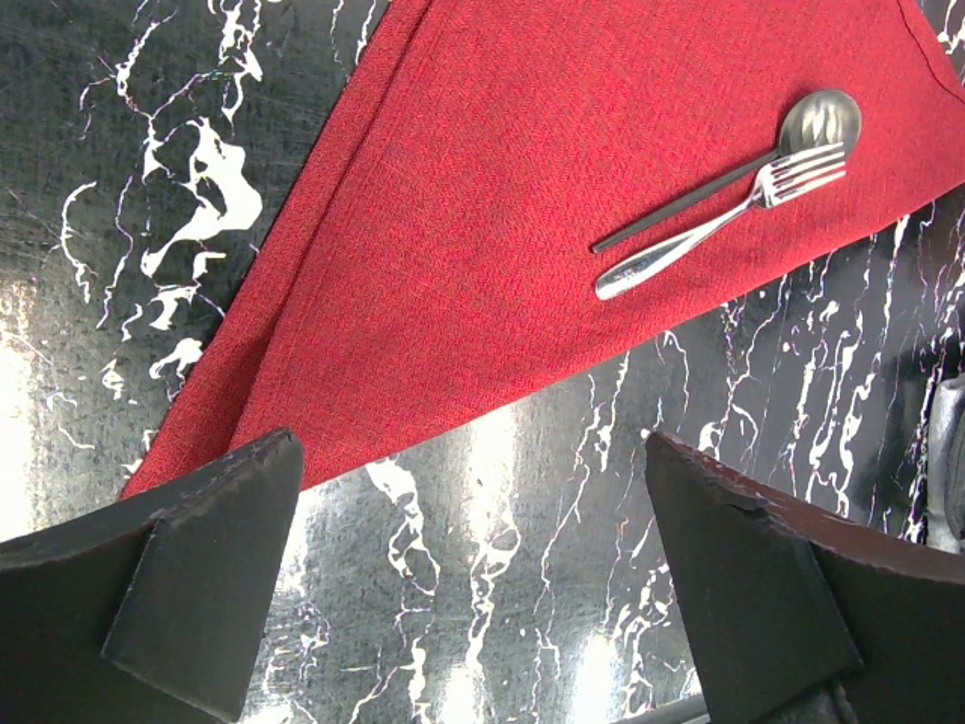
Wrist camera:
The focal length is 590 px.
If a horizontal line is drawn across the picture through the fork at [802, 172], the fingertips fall below it.
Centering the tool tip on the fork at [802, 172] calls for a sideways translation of 0.198 metres to the right.
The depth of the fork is 0.361 metres.
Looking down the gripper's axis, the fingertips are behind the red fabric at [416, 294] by 0.109 metres.
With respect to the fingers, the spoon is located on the right.
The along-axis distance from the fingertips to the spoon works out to 0.258 metres.
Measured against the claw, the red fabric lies left.
